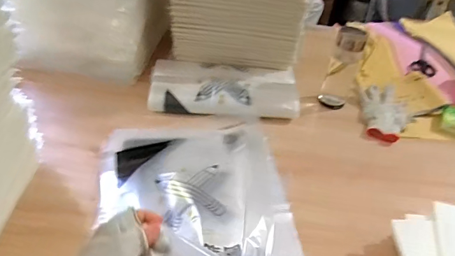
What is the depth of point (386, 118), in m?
0.875
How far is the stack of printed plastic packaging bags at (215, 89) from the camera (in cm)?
89.1
